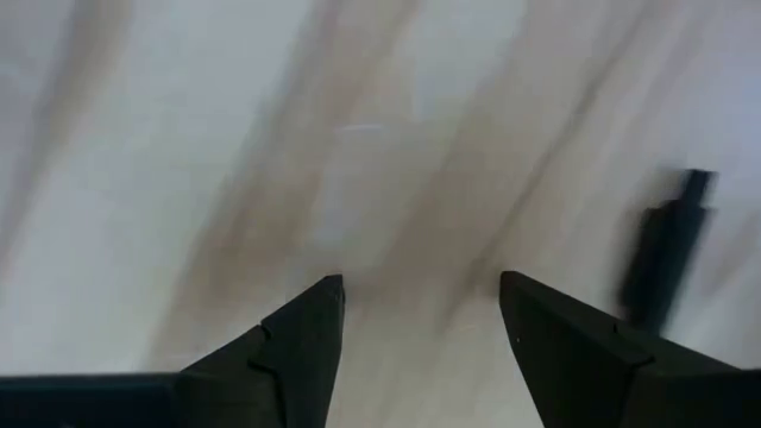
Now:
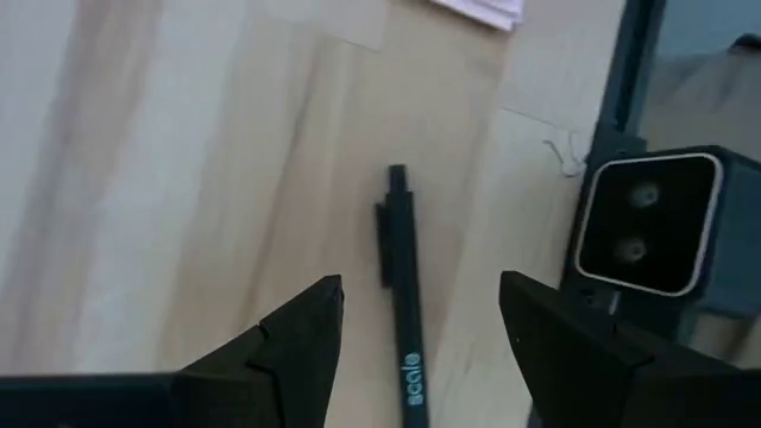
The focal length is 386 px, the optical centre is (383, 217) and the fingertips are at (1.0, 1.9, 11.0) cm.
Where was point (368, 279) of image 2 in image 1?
[604, 293]
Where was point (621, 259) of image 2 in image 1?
out of view
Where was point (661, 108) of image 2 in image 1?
out of view
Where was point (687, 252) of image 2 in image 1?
out of view
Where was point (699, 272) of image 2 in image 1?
out of view
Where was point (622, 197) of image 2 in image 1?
out of view
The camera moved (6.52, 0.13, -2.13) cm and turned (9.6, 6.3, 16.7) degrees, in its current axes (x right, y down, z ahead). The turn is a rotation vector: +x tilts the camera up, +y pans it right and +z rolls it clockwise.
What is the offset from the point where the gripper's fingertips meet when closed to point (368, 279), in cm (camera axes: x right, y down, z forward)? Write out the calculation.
In image 1: (604, 293)
Lens distortion: small
Corrected for the turn = (604, 293) rotated by (-9.6, -6.3, -16.7) degrees = (578, 295)
Parallax in x = 578 − 368 = 210 px
Pixels from centre = 578 − 383 = 195 px
Depth = (focal length × move right − pixels from centre × move ahead) / parallax = (386 × 6.52 − 195 × (-2.13)) / 210 = (2516.72 − (-415.35)) / 210 = 2932.07 / 210 = 14.0 cm
Right of the camera = (x − centre x) × depth / focal length = (368 − 383) × 14.0 / 386 = -0.5 cm
Down from the camera = (y − centre y) × depth / focal length = (279 − 217) × 14.0 / 386 = 2.2 cm
Offset = (right, down, depth) − fingertips = (-0.5, 2.2, 14.0) − (1.0, 1.9, 11.0) = (-1.5, 0.3, 3.0) cm
Between the fingers? no
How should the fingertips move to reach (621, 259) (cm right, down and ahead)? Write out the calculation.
In image 1: out of view, so can't triangulate
Depth by eye ≈ 12.4 cm
Right of the camera = (x − centre x) × depth / focal length = (621 − 383) × 12.4 / 386 = 7.6 cm
Down from the camera = (y − centre y) × depth / focal length = (259 − 217) × 12.4 / 386 = 1.3 cm
Offset = (right, down, depth) − fingertips = (7.6, 1.3, 12.4) − (1.0, 1.9, 11.0) = (6.6, -0.6, 1.4) cm
Between the fingers? no
